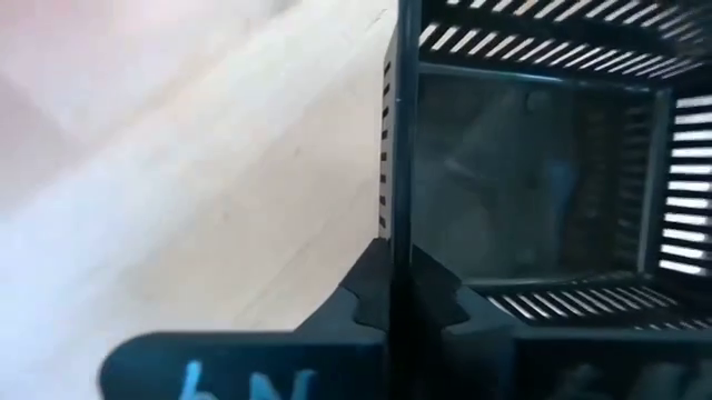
estimated depth of the surface at (263, 110): 0.170 meters.
closer one (the surface at (364, 113), the surface at (406, 187)): The surface at (406, 187).
the black basket located at (396, 240) z distance from camera: 0.090 meters.
